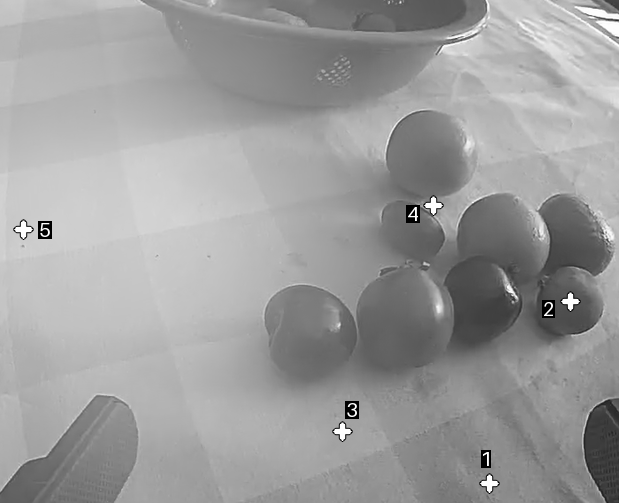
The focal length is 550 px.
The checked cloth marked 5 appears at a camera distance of 20 centimetres.
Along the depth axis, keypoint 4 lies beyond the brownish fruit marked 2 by 5 centimetres.
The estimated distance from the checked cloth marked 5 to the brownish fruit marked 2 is 22 centimetres.
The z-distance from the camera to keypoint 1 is 16 centimetres.
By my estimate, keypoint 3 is 16 centimetres from the camera.
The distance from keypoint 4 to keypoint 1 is 13 centimetres.
